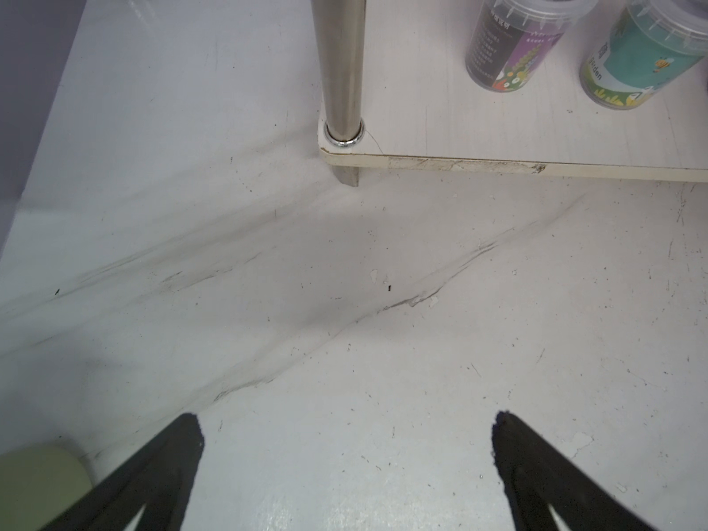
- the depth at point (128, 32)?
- About 33.6 centimetres.
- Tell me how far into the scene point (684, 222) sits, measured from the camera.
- About 27.5 centimetres.
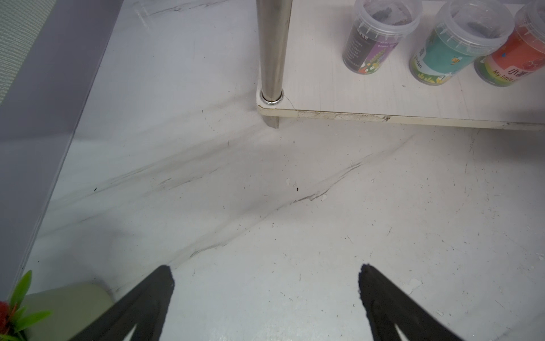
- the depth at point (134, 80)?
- About 33.8 centimetres.
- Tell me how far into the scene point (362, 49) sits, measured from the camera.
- About 22.8 centimetres.
